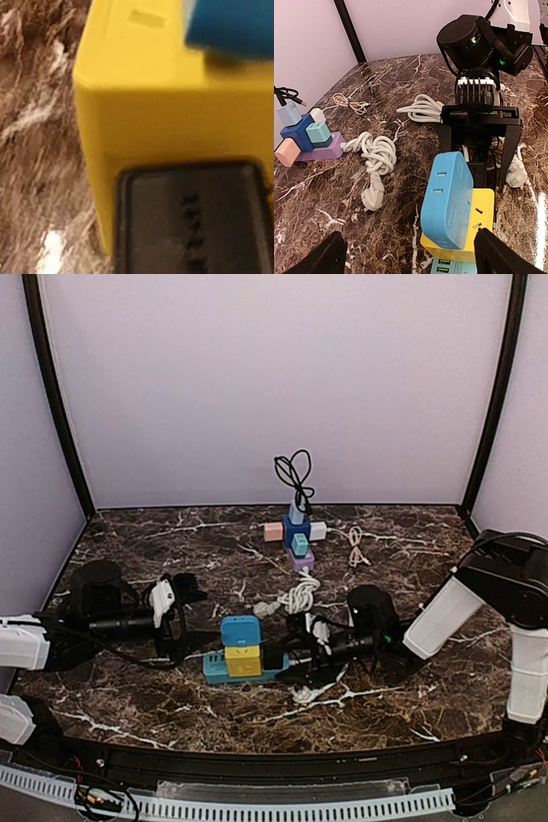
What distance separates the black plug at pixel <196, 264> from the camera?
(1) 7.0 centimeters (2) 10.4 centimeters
(1)
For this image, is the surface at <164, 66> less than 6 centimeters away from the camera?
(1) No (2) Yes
(1)
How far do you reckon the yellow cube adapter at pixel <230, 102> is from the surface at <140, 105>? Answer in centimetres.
1.5 centimeters.
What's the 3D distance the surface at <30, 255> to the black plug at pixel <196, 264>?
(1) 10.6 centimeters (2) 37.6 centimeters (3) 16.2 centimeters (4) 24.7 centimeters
(1)
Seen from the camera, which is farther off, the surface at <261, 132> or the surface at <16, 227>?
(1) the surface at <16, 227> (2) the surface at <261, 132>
(1)
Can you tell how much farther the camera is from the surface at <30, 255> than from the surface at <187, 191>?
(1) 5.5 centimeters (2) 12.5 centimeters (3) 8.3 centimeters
(3)
